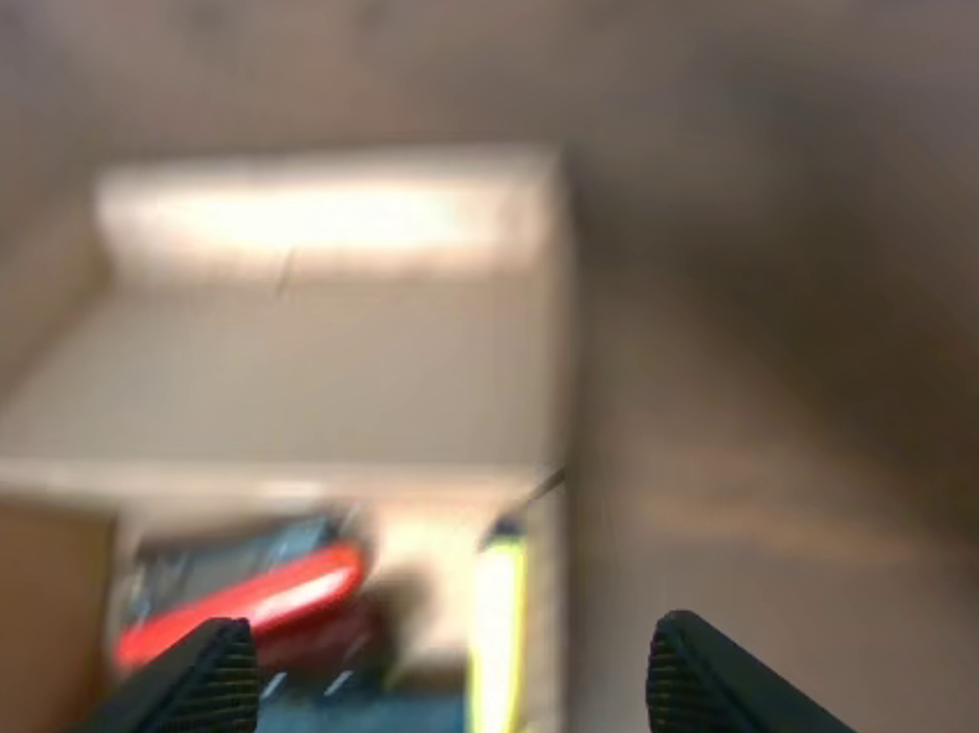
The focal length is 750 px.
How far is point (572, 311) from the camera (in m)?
0.331
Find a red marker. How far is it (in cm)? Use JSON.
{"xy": [281, 595], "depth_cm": 29.2}
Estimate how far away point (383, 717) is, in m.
0.271
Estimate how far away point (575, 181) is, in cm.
34.5
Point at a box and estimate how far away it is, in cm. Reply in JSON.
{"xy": [260, 338], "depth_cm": 28.6}
